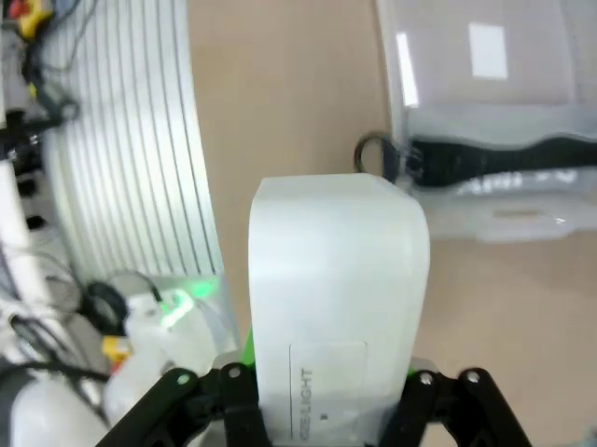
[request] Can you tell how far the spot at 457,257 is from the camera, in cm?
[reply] 31.8
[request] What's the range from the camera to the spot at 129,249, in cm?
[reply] 60.1
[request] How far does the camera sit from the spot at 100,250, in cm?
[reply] 62.6
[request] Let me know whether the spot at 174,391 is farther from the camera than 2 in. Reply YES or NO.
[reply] YES
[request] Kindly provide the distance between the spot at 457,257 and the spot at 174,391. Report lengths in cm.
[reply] 30.0
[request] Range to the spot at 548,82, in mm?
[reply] 237
